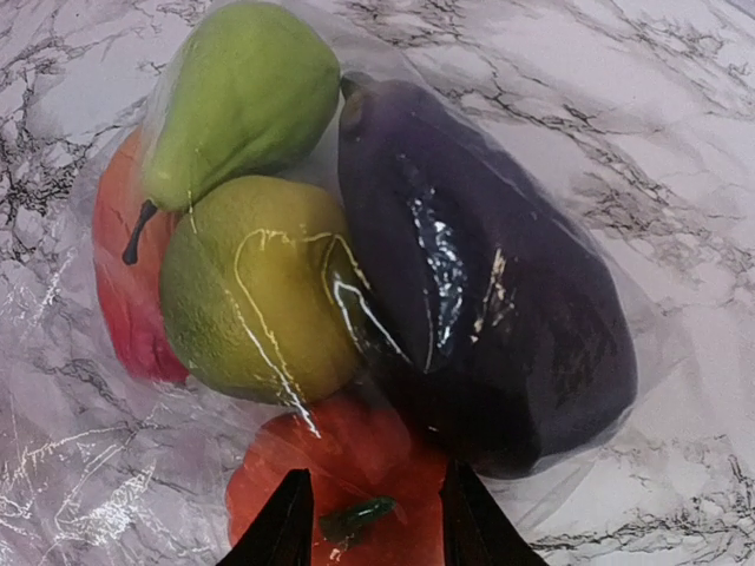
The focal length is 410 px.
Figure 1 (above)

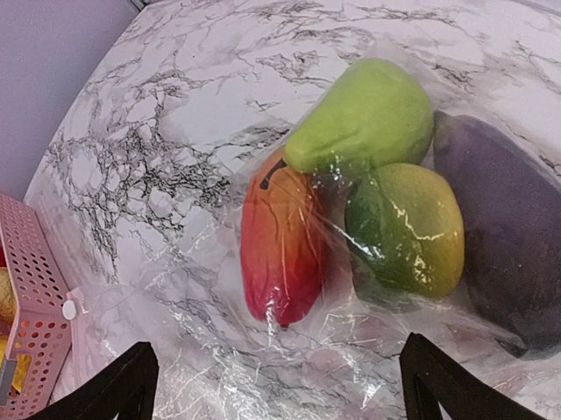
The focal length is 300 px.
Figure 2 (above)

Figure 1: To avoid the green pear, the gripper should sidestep right.
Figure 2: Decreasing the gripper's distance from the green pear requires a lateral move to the right.
